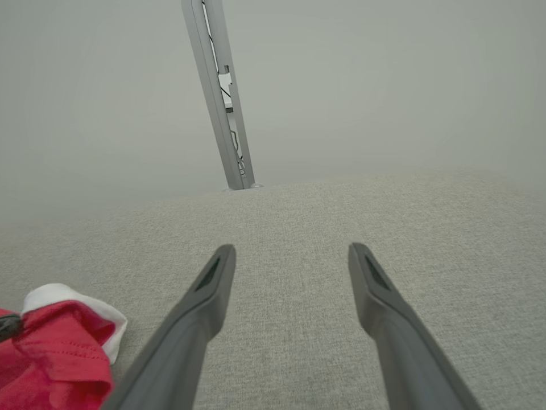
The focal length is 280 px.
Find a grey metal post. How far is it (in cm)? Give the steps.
Location: (219, 97)
Endpoints: (204, 96), (238, 90)
Span in the image = √((238 - 204)² + (96 - 90)²) = 35 px
Real span ≈ 7.2 cm
Distance from the camera = focal length × real span / span in the image = 280 × 7.2 / 35 = 57.6 cm
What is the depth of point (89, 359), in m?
0.13
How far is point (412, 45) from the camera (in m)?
0.55
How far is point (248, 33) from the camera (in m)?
0.53
